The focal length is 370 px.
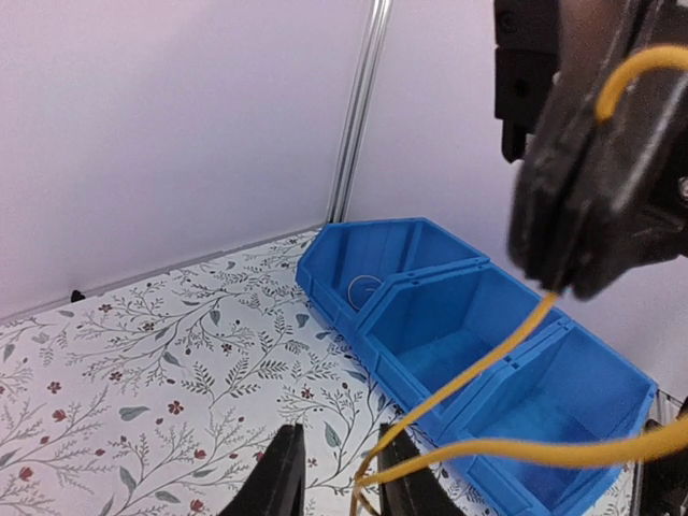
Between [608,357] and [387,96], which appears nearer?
[608,357]

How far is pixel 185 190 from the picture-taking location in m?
0.529

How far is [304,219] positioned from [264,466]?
72.2 centimetres

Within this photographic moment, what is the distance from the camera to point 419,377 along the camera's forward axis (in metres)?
0.433

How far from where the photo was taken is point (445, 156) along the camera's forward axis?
0.653 metres

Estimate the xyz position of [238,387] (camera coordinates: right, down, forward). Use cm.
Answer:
(-11.1, 14.6, 36.9)

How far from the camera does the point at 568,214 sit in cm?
3.5

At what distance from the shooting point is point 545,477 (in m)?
0.310

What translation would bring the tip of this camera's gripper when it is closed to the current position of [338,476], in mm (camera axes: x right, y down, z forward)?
(-3, 155, 202)

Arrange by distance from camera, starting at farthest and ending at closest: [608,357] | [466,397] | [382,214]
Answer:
[382,214] → [608,357] → [466,397]

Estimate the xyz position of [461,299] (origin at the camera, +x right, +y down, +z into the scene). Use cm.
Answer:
(17.1, 6.5, 49.5)

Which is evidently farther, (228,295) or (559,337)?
(228,295)

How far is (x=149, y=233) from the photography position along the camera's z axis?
50.9cm

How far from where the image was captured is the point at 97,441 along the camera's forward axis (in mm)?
260

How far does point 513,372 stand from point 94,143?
0.544 metres

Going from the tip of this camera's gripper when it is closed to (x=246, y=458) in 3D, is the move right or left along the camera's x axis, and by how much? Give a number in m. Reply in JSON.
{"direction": "left", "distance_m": 0.087}

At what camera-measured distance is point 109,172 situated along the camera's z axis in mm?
418

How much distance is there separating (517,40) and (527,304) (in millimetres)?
439

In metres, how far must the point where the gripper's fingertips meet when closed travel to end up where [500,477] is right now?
0.262

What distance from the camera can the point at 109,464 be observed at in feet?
0.802

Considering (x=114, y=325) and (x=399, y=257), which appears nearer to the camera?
(x=114, y=325)

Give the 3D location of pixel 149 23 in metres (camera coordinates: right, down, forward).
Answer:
(-0.243, -0.293, 0.361)

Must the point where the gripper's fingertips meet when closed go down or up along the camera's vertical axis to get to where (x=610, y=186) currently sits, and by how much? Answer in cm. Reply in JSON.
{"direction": "up", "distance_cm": 5.9}

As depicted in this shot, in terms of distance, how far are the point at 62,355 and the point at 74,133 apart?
268 millimetres

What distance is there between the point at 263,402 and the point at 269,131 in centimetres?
44.2

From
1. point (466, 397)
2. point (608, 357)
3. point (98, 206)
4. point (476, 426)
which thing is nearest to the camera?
point (466, 397)

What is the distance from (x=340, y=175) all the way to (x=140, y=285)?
481 millimetres
